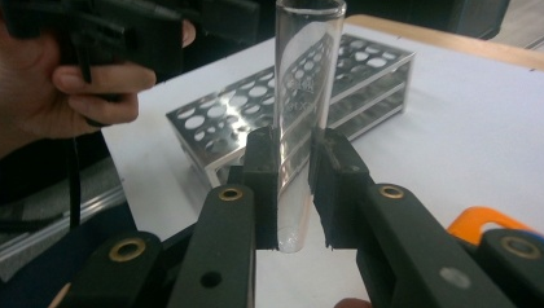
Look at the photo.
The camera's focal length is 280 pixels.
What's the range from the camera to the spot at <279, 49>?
Its depth is about 0.073 m.
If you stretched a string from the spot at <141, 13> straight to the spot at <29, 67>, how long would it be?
Best guess: 0.133 m.
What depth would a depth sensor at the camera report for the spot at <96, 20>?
0.113 m.
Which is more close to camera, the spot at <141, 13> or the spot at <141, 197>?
The spot at <141, 13> is nearer.
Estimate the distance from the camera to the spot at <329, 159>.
Estimated at 0.081 m.
